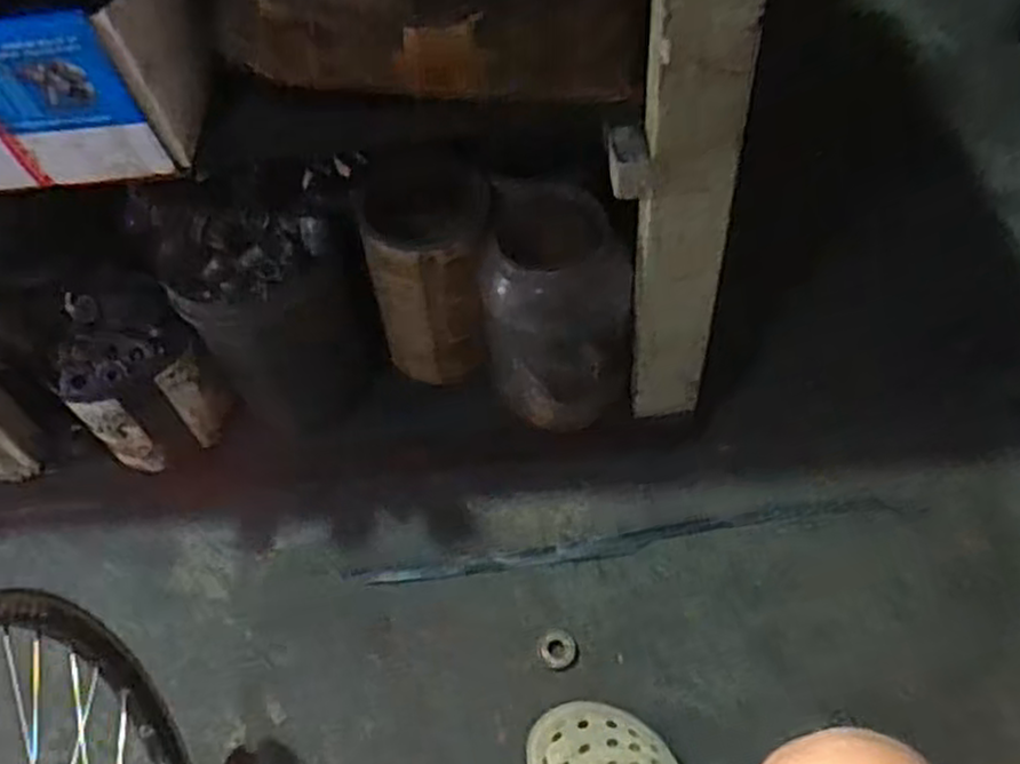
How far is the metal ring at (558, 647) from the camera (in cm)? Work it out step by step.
Edges: (558, 628), (558, 671)
Actual span ~ 4.4 cm
Span in the image = 671 - 628 = 43 px
Focal length ~ 850 px
Depth = focal length * actual span / span in the image = 850 * 4.4 / 43 = 87.0 cm
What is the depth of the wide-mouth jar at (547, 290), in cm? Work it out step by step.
Edges: (556, 181), (556, 430)
Actual span ~ 24.7 cm
Span in the image = 430 - 181 = 249 px
Depth = focal length * actual span / span in the image = 850 * 24.7 / 249 = 84.3 cm
